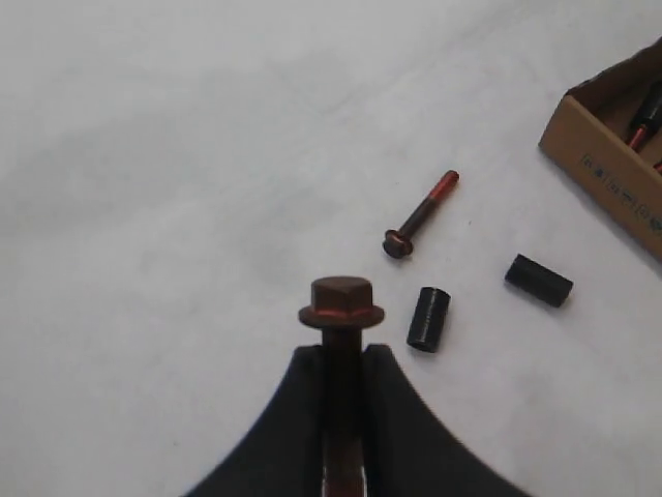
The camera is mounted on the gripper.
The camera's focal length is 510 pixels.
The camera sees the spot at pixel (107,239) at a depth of 31.5 cm.
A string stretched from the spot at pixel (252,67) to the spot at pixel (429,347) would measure 22.6 cm.
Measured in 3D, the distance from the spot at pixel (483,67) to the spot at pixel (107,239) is 26.5 cm.
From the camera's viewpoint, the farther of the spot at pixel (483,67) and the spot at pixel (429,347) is the spot at pixel (483,67).
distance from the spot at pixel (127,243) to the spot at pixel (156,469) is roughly 12.9 cm
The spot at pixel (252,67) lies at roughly 36.1 cm from the camera.
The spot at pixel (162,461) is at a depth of 26.5 cm.
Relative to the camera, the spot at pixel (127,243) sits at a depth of 31.3 cm.
